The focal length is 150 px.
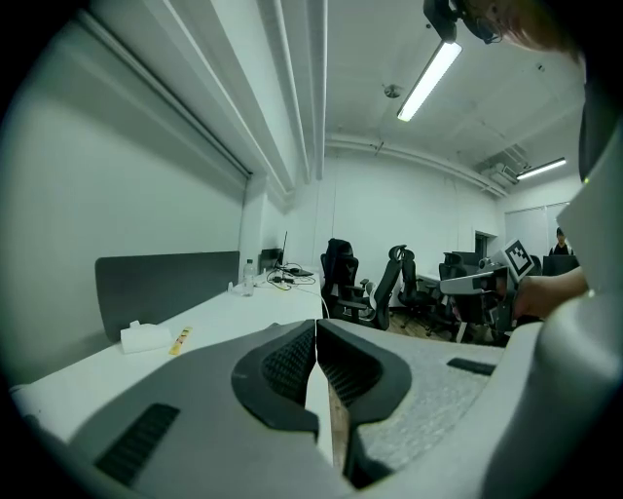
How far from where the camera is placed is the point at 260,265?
141.8 cm

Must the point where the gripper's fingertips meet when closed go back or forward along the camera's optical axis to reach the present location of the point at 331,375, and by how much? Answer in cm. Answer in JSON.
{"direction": "back", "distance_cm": 3.1}

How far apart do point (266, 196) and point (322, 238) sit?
126.2 cm

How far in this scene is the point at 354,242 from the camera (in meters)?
2.454

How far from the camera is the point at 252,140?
0.987 meters

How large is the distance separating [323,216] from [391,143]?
69.49 inches

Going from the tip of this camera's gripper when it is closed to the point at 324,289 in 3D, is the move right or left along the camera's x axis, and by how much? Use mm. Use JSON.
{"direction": "right", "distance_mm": 139}

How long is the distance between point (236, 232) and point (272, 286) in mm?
676

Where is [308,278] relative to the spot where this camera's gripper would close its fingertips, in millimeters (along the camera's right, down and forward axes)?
(-69, 259, 1407)

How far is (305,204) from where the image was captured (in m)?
2.505

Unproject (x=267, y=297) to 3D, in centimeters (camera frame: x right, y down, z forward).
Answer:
(-28.5, 30.2, 85.1)

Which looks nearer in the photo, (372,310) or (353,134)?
(372,310)

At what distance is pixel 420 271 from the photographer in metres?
2.401

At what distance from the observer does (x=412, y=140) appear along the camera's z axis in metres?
2.217

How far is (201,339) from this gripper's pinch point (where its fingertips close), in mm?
514

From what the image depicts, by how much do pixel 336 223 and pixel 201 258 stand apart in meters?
2.155

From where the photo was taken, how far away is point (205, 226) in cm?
89.8

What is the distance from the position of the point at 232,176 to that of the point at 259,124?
50.2cm

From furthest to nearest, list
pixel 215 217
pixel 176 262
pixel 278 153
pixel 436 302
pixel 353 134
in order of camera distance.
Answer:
1. pixel 353 134
2. pixel 436 302
3. pixel 278 153
4. pixel 215 217
5. pixel 176 262

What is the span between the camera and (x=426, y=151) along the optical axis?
2.401 meters

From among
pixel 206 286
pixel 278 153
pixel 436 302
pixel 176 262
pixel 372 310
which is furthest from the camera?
pixel 436 302

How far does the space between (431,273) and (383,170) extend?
2.202 m

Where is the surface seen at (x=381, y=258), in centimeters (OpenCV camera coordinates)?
(116.6, 18.0, 242.4)

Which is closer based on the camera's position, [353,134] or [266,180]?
[266,180]

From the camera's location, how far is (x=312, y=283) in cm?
134.1

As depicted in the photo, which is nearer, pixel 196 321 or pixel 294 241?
pixel 196 321

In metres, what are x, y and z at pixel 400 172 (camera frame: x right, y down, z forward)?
(1.683, -1.468, 2.442)
